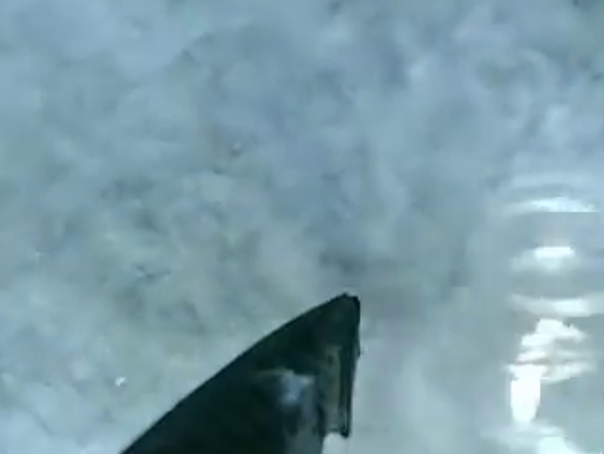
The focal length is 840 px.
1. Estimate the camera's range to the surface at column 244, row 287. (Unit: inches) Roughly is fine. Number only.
5
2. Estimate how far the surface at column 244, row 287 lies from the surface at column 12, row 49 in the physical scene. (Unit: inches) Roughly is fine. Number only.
2
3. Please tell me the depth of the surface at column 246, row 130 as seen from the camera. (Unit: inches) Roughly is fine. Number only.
4
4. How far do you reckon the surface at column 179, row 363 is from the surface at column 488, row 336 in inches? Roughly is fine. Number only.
2
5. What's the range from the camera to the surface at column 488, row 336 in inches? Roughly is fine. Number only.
5
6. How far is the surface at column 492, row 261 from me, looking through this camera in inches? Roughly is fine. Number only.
5
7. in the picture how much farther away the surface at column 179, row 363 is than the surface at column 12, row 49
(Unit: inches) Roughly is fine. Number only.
1
